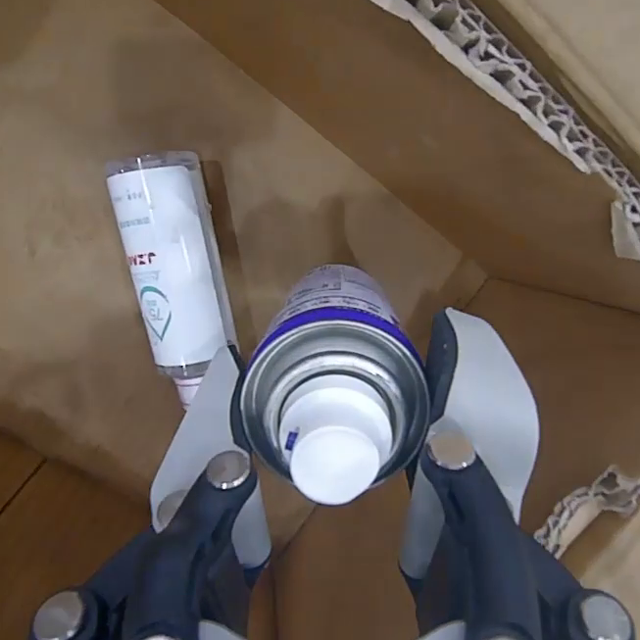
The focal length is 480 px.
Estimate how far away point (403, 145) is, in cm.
17.0
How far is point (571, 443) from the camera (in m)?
0.154
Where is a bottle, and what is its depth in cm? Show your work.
Position in the image: (157, 193)
Edges: (134, 288), (220, 268)
Apparent span = sqrt((220 - 134)^2 + (288 - 268)^2) = 88 px
True span: about 3.7 cm
Depth = focal length * true span / apparent span = 480 * 3.7 / 88 = 20.2 cm
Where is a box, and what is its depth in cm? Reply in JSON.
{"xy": [618, 89], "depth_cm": 9.2}
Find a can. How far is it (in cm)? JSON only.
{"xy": [335, 398], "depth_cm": 8.7}
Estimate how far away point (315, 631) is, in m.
0.213
